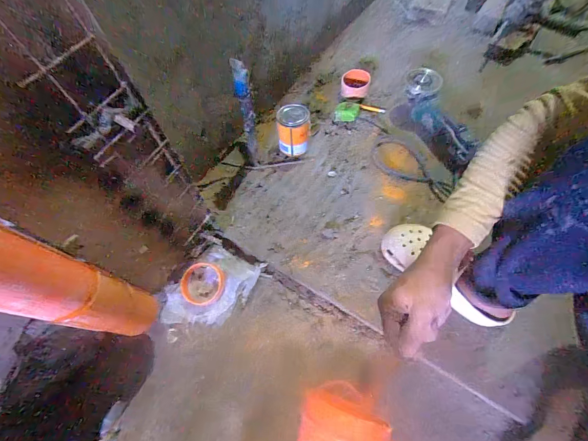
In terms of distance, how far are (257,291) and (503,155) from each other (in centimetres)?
49.4

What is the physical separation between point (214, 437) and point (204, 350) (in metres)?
0.152

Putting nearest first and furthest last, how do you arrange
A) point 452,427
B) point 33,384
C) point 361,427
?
point 361,427
point 452,427
point 33,384

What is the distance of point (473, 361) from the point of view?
0.538 metres

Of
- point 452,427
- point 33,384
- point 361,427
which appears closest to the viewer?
point 361,427

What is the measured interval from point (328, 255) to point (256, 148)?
33.3cm

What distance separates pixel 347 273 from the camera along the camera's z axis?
627 mm

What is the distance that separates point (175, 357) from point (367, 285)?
42.6cm

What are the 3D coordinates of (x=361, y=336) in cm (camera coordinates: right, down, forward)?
(13.6, 23.7, 58.1)

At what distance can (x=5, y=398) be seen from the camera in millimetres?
536

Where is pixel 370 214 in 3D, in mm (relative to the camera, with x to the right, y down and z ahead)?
(179, -14, 675)

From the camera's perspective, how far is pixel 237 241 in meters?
0.655

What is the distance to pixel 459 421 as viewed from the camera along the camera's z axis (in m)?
0.511

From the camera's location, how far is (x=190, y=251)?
0.616 meters

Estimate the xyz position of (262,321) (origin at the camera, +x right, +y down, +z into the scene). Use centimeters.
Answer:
(-6.8, 21.6, 60.5)

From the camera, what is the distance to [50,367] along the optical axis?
59.0cm

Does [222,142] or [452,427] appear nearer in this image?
[452,427]

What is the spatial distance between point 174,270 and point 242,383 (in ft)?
0.870

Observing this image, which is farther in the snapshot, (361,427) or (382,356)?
(382,356)

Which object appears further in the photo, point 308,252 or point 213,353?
point 308,252

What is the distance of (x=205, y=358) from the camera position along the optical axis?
1.880 ft

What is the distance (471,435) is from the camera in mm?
499

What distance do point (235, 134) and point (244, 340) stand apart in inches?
18.40
